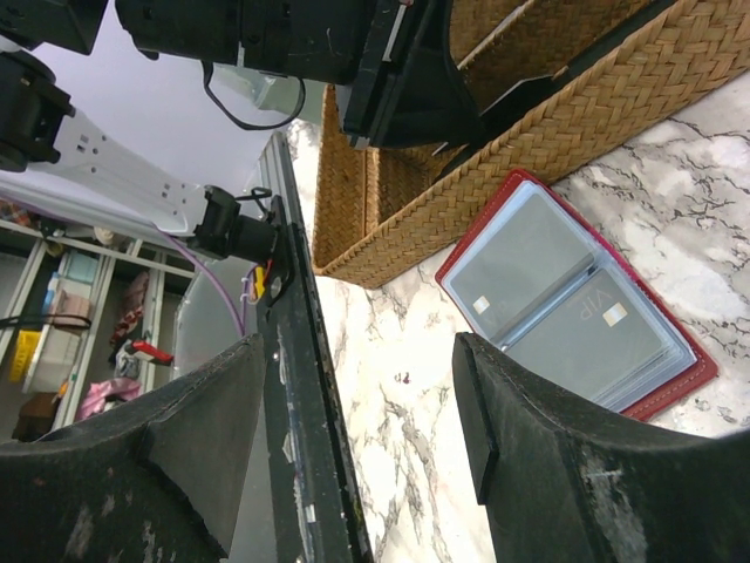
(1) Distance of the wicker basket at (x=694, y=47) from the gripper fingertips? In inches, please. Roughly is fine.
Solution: around 8 in
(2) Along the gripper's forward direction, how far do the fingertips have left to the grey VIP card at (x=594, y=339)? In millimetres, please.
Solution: around 49 mm
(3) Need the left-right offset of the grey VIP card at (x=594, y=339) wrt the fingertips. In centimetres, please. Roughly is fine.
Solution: right 12 cm
